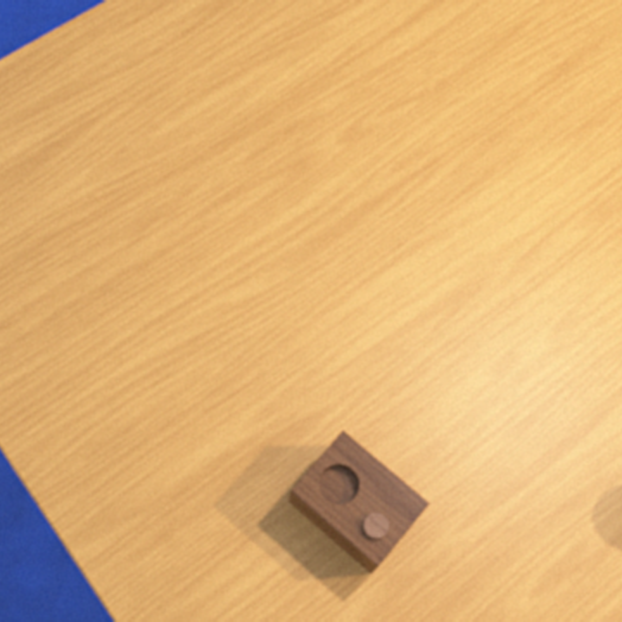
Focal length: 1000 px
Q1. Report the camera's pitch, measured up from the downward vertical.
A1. 21°

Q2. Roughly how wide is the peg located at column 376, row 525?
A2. 2 cm

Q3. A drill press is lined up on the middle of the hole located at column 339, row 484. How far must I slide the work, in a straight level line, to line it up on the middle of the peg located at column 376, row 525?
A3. 4 cm

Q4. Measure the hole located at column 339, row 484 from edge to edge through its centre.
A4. 3 cm

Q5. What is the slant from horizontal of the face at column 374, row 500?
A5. 0°

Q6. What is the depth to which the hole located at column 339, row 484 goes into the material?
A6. 1 cm

